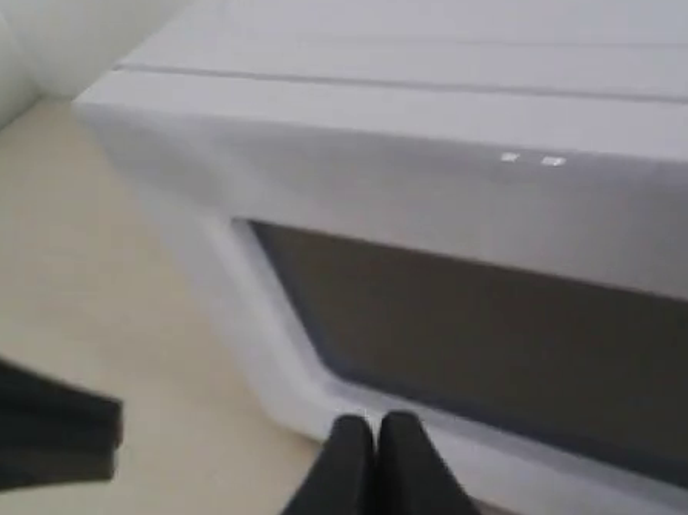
Question: Which is closer to the camera if you compare pixel x=182, y=309 and pixel x=308, y=332?
Answer: pixel x=308, y=332

Question: Depth reading at pixel x=473, y=322, in centimetres? A rough figure will do. Just the number.
Answer: 29

Question: Estimate depth: pixel x=190, y=346. (Unit: centimetres) A rough figure will do. Just the number.
Answer: 57

Question: Estimate depth: pixel x=23, y=25. (Unit: centimetres) A rough figure will do. Just the number.
Answer: 92

Question: I want to know how far pixel x=176, y=388 is from the camera. (Unit: centimetres) A rough figure will do. Just the number.
Answer: 55

